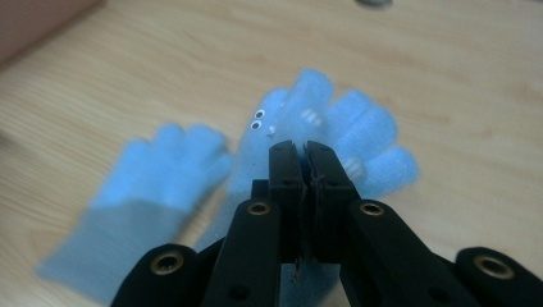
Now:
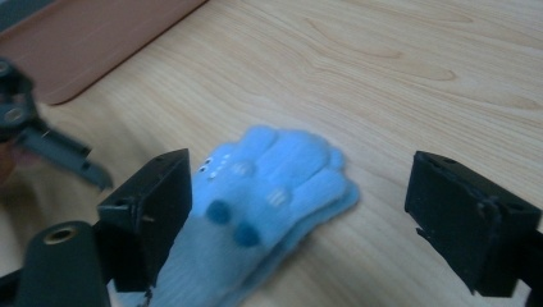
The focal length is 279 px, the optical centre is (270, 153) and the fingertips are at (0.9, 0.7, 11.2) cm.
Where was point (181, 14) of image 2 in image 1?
[52, 27]
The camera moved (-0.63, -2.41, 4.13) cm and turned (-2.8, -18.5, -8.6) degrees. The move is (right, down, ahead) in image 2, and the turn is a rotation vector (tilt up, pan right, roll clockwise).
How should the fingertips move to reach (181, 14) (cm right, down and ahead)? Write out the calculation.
In image 1: (52, 27)
Lens distortion: small
Without the rotation = (52, 27) rotated by (2.8, 18.5, 8.6) degrees = (186, 11)
Disparity in x = 186 - 181 = 5 px, too small to triangulate
Estimated depth ≈ 29.9 cm
Right of the camera ≈ -9.7 cm
Down from the camera ≈ -15.0 cm
From the fingertips = (right, down, depth) - fingertips = (-9.7, -15.0, 29.9) - (0.9, 0.7, 11.2) = (-10.6, -15.7, 18.7) cm
Is that point where the fingertips would close? no
